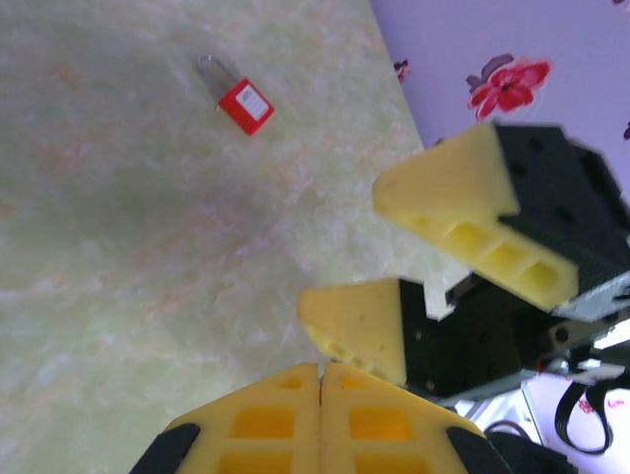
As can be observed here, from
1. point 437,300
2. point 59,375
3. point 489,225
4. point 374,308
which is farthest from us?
point 437,300

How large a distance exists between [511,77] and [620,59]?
0.419 ft

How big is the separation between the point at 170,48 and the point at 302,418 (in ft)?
1.312

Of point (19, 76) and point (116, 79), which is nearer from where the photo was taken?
point (19, 76)

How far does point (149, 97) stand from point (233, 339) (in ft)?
0.742

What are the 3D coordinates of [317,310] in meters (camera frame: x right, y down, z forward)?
(0.002, 0.035, 0.189)

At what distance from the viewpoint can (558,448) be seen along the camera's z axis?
0.628m

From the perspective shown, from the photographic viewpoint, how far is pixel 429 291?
543mm

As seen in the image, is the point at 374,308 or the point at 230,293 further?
the point at 230,293

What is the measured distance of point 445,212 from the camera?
0.347 feet

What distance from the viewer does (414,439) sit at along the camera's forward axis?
0.062 m

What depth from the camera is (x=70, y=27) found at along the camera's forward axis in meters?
0.320

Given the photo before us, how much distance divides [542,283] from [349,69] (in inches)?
20.54

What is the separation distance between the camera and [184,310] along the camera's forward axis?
31.7 centimetres

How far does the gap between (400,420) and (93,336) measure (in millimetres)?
266

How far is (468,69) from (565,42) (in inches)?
5.18

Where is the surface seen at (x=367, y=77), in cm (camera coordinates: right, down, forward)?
(8.0, -24.0, 59.0)

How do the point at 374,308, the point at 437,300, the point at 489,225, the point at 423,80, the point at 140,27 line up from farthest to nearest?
1. the point at 423,80
2. the point at 437,300
3. the point at 140,27
4. the point at 374,308
5. the point at 489,225

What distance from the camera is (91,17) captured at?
0.334m

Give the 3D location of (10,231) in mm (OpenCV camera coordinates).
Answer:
(-201, -4, 257)

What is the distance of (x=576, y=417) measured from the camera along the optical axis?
0.600m

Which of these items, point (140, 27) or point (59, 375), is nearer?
point (59, 375)

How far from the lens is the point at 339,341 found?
0.184 metres
